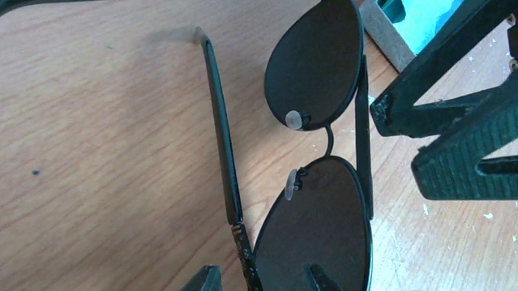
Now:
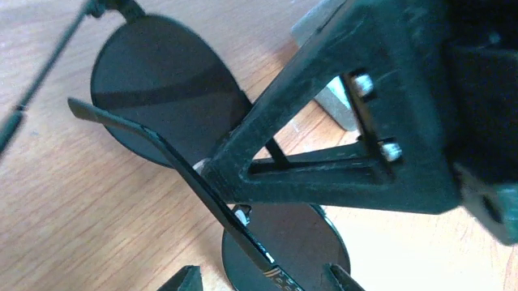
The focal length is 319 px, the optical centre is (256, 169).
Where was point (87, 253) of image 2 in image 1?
[160, 172]
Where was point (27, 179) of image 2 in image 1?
[104, 92]
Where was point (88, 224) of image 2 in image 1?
[162, 144]
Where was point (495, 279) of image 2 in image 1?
out of view
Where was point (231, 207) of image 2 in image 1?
moved
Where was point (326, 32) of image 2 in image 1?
moved
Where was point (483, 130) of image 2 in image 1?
out of view
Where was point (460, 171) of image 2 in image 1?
out of view
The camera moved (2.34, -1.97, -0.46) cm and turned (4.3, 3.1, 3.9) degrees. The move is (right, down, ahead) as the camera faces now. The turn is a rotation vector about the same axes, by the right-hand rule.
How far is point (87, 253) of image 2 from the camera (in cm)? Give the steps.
Match in image 1: (160, 172)
Lens distortion: small
With the camera's turn undone = (160, 172) rotated by (-4.3, -3.1, -3.9) degrees = (142, 204)
Shift in x = 142 - 87 = 55 px
Pixels from centre = 142 - 256 = -114 px
Depth = (focal length × move right - pixels from centre × move ahead) / shift = (319 × 2.34 - (-114) × (-0.46)) / 55 = (746.46 - 52.44) / 55 = 694.02 / 55 = 12.6 cm
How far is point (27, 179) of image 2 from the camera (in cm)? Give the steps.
Match in image 1: (104, 92)
Lens distortion: small
With the camera's turn undone = (104, 92) rotated by (-4.3, -3.1, -3.9) degrees = (80, 126)
Shift in x = 80 - 27 = 53 px
Pixels from centre = 80 - 256 = -176 px
Depth = (focal length × move right - pixels from centre × move ahead) / shift = (319 × 2.34 - (-176) × (-0.46)) / 53 = (746.46 - 80.96) / 53 = 665.5 / 53 = 12.6 cm
